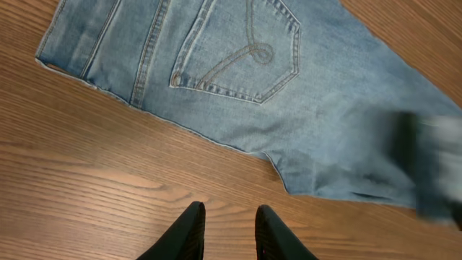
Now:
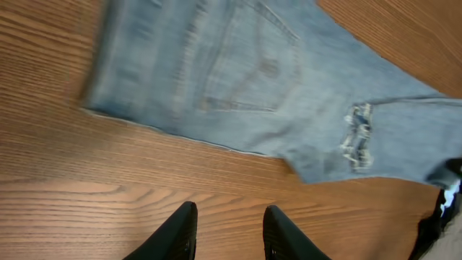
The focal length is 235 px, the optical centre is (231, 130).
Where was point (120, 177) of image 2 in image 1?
[165, 176]
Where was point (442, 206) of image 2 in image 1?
out of view
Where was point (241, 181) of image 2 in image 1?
[276, 200]
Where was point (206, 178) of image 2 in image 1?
[243, 190]
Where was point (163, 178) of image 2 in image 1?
[203, 184]
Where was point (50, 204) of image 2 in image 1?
[101, 190]
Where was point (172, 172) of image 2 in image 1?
[212, 180]
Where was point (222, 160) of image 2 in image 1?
[261, 176]
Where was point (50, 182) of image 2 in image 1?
[105, 170]
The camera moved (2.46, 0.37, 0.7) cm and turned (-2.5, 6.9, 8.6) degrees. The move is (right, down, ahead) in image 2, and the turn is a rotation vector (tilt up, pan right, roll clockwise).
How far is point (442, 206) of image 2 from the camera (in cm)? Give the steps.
In image 1: out of view, so can't triangulate
Depth ≈ 64.8 cm
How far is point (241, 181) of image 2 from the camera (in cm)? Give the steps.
In image 1: (276, 200)
Lens distortion: small
Without the rotation = (276, 200) rotated by (2.5, -6.9, -8.6) degrees = (256, 183)
Shift in x = 256 − 241 = 15 px
Pixels from centre = 256 − 231 = 25 px
Depth = (focal length × move right − pixels from centre × move ahead) / shift = (235 × 2.46 − 25 × 0.7) / 15 = (578.1 − 17.5) / 15 = 560.6 / 15 = 37.4 cm
